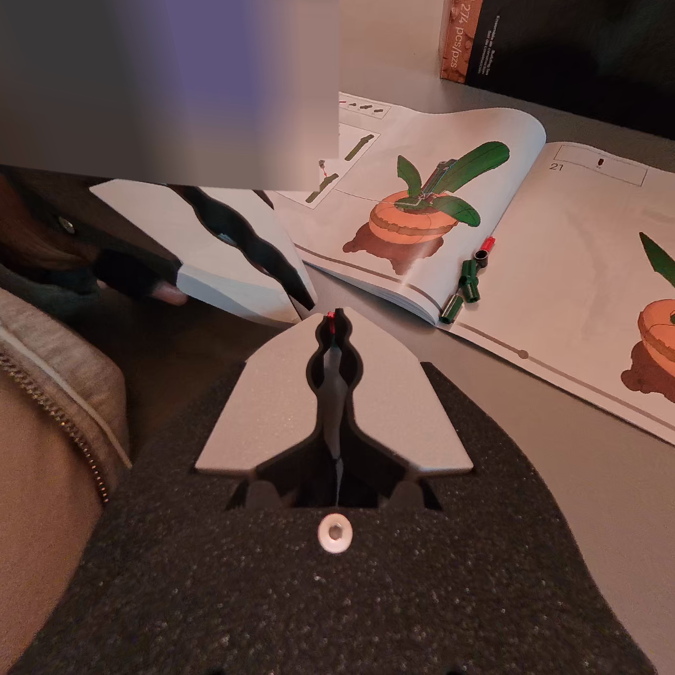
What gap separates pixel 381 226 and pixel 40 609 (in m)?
0.229

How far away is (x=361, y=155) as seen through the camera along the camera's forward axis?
22.9cm

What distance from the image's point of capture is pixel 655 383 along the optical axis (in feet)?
0.447

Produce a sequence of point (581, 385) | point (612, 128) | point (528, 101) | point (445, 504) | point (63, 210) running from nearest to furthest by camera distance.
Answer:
1. point (445, 504)
2. point (63, 210)
3. point (581, 385)
4. point (612, 128)
5. point (528, 101)

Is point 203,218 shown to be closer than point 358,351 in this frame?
No

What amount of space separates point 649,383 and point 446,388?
5.08 inches

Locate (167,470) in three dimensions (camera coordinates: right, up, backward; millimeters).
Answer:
(-37, -29, -62)

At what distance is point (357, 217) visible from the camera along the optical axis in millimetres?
200

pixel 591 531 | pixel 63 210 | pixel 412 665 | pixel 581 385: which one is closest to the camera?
pixel 412 665

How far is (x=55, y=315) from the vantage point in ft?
0.623

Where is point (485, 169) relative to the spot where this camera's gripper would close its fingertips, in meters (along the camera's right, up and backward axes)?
(0.100, 0.101, -0.044)

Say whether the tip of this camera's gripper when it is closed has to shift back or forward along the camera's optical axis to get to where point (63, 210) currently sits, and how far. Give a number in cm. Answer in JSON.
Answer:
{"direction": "back", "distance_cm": 4.9}

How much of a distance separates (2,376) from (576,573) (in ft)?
0.600

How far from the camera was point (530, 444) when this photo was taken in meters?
0.132

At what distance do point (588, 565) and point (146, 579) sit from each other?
0.156 m

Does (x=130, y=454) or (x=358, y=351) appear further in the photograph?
(x=130, y=454)

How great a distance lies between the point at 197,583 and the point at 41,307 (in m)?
0.220

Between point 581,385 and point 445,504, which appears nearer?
point 445,504

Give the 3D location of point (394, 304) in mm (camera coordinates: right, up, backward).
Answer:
(35, 20, -171)

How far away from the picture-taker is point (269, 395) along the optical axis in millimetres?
82

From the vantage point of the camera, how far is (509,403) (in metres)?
0.141

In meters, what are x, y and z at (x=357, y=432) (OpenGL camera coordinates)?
(0.005, -0.024, -0.071)

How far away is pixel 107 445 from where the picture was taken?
13.2 cm

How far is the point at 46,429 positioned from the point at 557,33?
372 millimetres

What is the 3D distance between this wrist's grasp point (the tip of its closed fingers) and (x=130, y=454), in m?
0.132

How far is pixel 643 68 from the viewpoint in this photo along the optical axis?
0.181 meters

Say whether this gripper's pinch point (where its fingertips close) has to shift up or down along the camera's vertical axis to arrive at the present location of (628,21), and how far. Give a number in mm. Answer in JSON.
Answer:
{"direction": "up", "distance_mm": 181}
